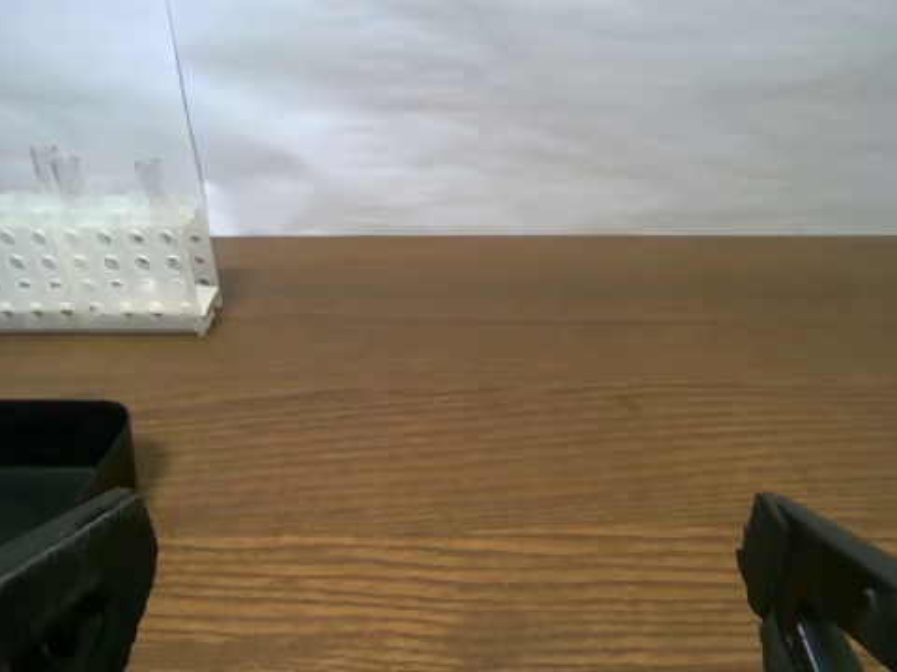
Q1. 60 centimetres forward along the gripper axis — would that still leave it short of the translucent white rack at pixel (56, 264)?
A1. no

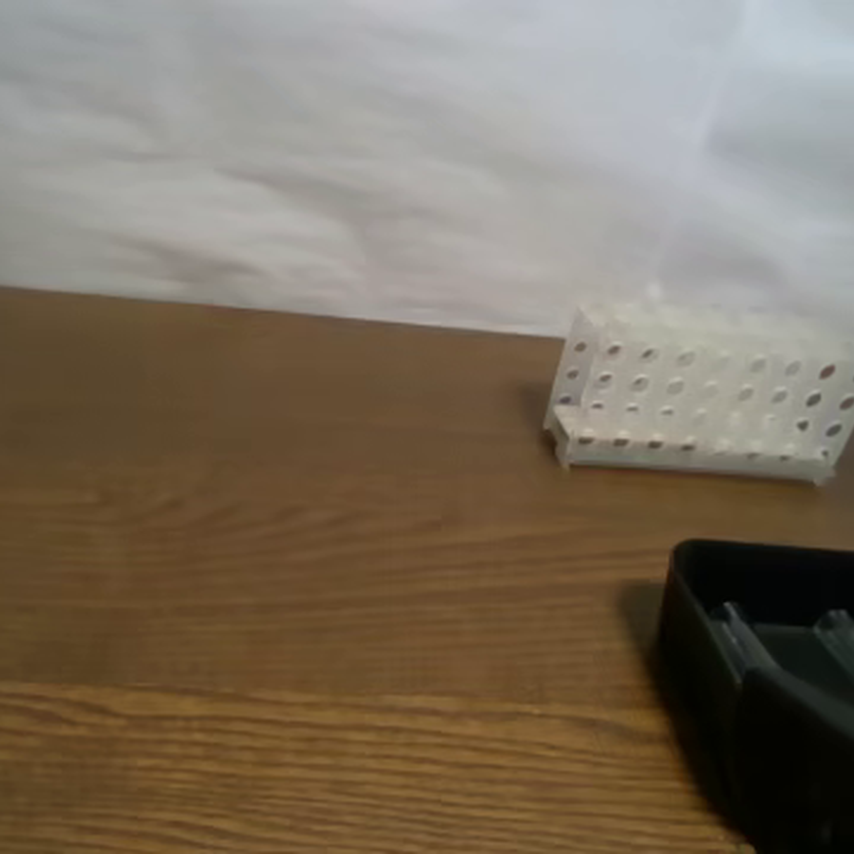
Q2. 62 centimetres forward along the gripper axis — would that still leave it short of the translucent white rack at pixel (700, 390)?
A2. no

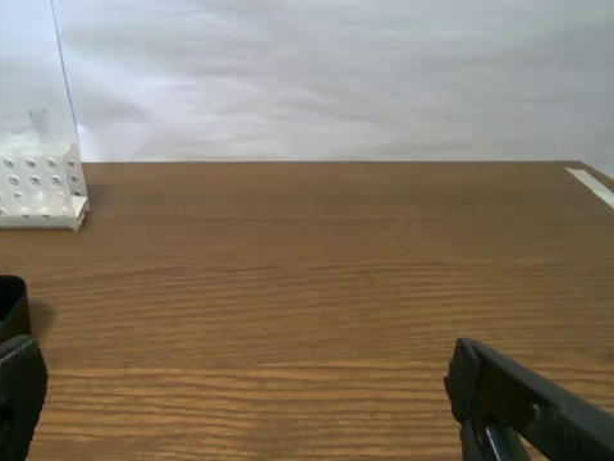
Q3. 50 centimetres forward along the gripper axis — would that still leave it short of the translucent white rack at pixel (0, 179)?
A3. no

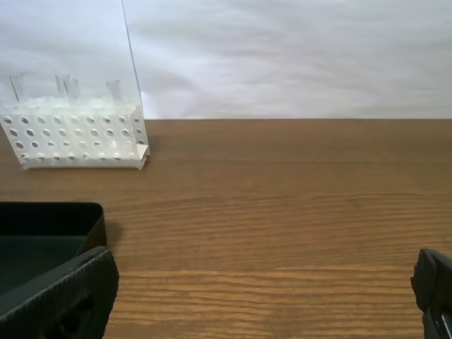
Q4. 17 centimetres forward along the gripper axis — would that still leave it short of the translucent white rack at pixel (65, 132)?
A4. yes

